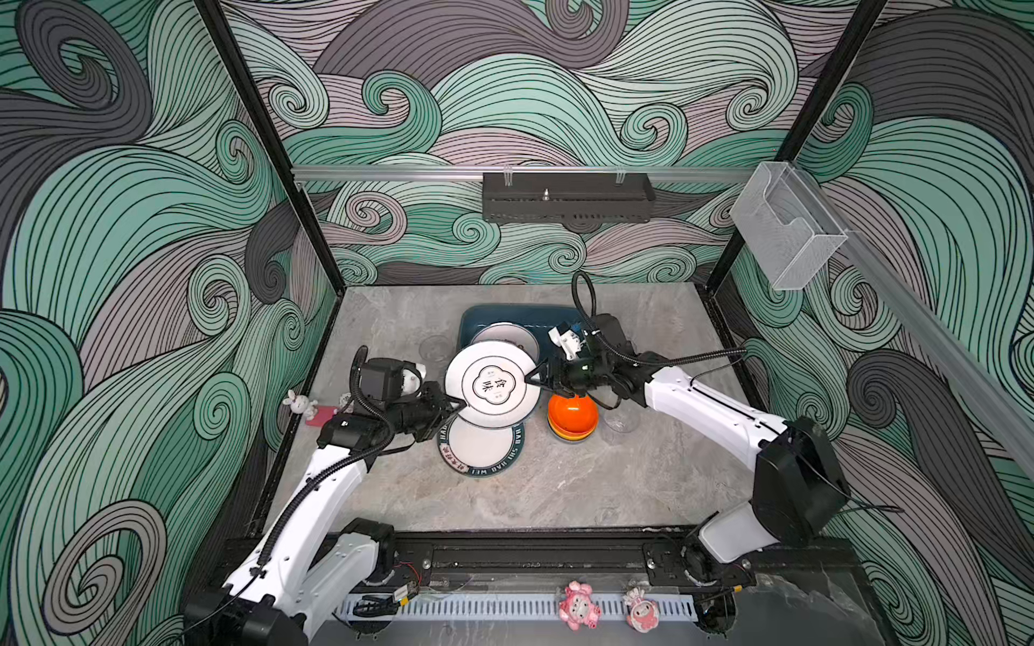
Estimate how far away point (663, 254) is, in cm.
121.0
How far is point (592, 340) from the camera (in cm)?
68.3
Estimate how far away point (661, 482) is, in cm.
85.9
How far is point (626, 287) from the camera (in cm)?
126.2
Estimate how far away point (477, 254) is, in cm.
119.8
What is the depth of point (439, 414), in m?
0.673
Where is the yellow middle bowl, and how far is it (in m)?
(567, 437), 0.862 m
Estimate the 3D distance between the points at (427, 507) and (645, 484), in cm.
47.3
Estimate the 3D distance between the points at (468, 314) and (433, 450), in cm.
37.3
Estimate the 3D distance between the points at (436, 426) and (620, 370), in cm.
33.3
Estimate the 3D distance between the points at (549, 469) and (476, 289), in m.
0.607
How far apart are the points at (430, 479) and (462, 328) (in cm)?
38.4
